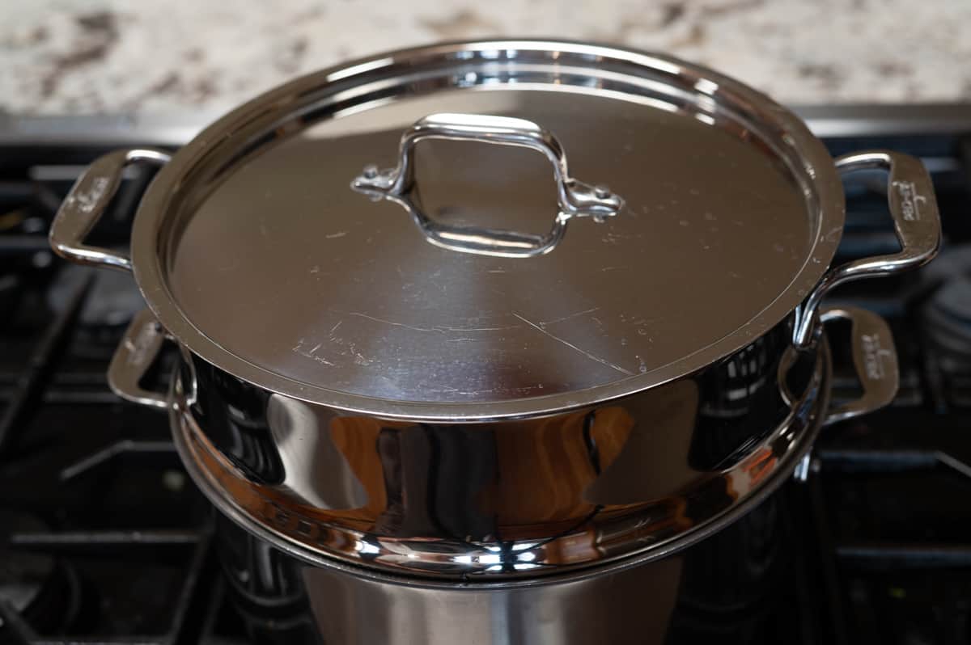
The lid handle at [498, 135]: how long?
101 mm.
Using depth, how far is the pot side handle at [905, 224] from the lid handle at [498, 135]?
159 mm.
